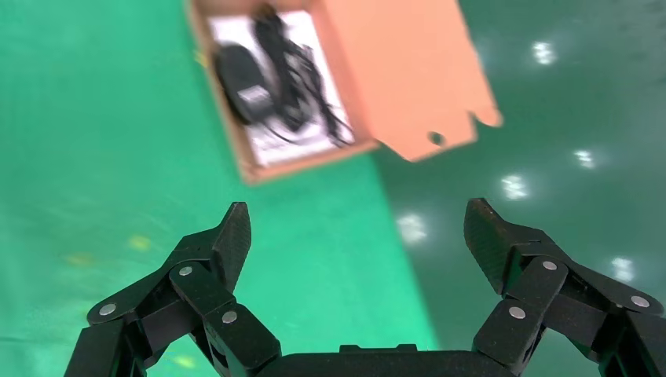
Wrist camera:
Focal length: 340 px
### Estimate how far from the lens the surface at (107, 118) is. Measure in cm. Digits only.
38.6

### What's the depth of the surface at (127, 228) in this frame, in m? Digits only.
0.374

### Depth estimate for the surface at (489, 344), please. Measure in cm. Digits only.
7.2

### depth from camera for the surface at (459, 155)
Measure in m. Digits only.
0.601

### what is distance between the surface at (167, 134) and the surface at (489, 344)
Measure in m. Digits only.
0.424

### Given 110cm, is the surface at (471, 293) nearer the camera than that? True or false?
True

